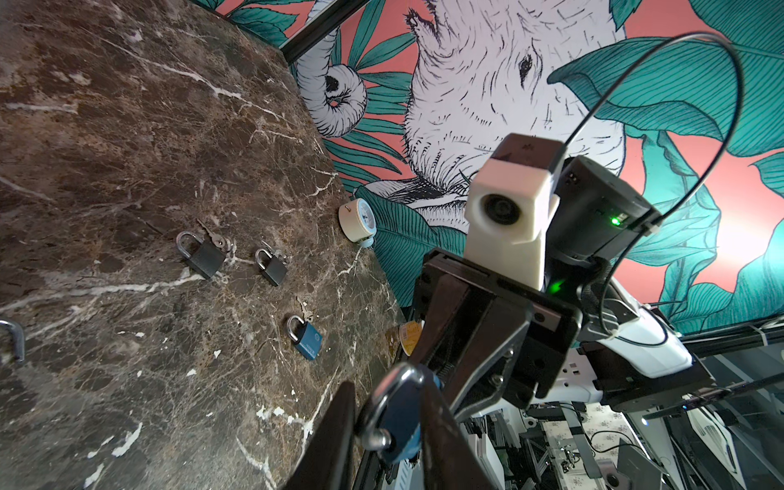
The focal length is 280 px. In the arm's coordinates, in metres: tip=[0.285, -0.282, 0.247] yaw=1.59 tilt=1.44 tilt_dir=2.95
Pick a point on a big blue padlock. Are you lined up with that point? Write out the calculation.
Big blue padlock: at (306, 337)
Spot straight below the gripper: (66, 484)
Gap right in the image ~ 0.156 m
Gap up in the image ~ 0.165 m
Image right, in the arm's axes = (cos(yaw), sin(yaw)) = (cos(1.59), sin(1.59)) = (-0.019, 1.000)
Image up, in the arm's axes = (-sin(yaw), cos(yaw)) = (-1.000, -0.019)
Move = gap right * image right + gap up * image up = 0.156 * (-0.019, 1.000) + 0.165 * (-1.000, -0.019) = (-0.168, 0.153) m
New position = tip + move = (0.285, -0.282) + (-0.168, 0.153) = (0.117, -0.129) m
Length of the move = sqrt((-0.168)**2 + 0.153**2) = 0.227 m
Lined up (within 0.02 m)? 0.227 >= 0.02, so no
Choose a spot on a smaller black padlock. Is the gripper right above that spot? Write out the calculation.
Smaller black padlock: at (273, 271)
Spot straight below the gripper: (66, 484)
Gap right in the image ~ 0.075 m
Gap up in the image ~ 0.220 m
Image right, in the arm's axes = (cos(yaw), sin(yaw)) = (cos(1.59), sin(1.59)) = (-0.019, 1.000)
Image up, in the arm's axes = (-sin(yaw), cos(yaw)) = (-1.000, -0.019)
Move = gap right * image right + gap up * image up = 0.075 * (-0.019, 1.000) + 0.220 * (-1.000, -0.019) = (-0.221, 0.071) m
New position = tip + move = (0.285, -0.282) + (-0.221, 0.071) = (0.064, -0.211) m
Length of the move = sqrt((-0.221)**2 + 0.071**2) = 0.232 m
Lined up (within 0.02 m)? 0.232 >= 0.02, so no
